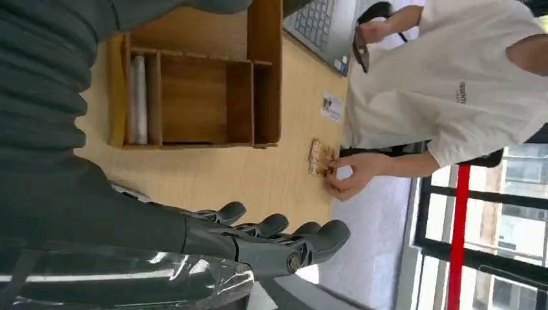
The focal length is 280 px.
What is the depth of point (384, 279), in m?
2.892
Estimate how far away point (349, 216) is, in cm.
232.5
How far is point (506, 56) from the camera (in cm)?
86.5
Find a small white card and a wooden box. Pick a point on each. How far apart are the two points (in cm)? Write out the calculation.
Small white card: at (331, 106), depth ≈ 67.3 cm
Wooden box: at (218, 44), depth ≈ 36.0 cm
Offset across the image ≈ 21.2 cm
Depth offset = 67.3 - 36.0 = 31.3 cm
Distance = sqrt(offset across the image^2 + depth offset^2) = sqrt(21.2^2 + 31.3^2) = 37.8 cm
